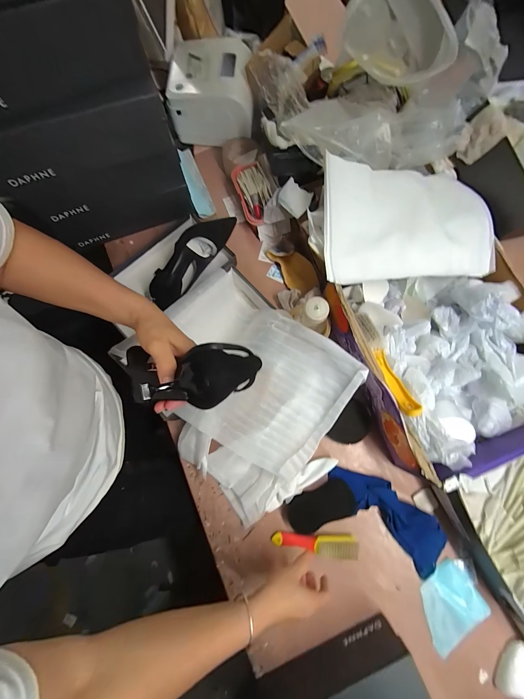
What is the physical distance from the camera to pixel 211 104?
0.618m

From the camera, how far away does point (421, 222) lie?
1.663ft

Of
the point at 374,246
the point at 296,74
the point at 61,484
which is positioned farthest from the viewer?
the point at 296,74

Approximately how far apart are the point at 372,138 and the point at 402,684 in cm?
89.6

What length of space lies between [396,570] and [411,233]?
2.055ft

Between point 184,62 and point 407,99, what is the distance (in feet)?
1.612

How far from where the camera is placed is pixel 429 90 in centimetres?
55.0

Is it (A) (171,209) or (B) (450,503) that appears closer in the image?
(B) (450,503)

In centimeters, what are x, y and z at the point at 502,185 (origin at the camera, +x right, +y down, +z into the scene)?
(47.9, -32.6, 54.8)

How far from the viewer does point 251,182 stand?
2.109 feet

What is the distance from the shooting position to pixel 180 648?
309 mm

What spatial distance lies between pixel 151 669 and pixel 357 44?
101.5 centimetres

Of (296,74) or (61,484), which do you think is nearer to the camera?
(61,484)

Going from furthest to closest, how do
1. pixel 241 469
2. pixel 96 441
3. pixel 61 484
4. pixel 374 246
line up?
pixel 241 469
pixel 374 246
pixel 96 441
pixel 61 484

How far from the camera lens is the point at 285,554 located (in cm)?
51.7

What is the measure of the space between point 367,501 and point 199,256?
61.9 centimetres

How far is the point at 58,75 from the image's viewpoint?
37.0 cm

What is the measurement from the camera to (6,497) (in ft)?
0.720

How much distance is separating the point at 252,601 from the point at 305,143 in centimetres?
77.8

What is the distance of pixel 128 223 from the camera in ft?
2.084

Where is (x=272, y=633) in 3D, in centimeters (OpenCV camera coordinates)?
(1.9, 52.1, 50.6)

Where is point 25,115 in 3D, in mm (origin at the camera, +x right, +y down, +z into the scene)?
(-334, -331, 390)
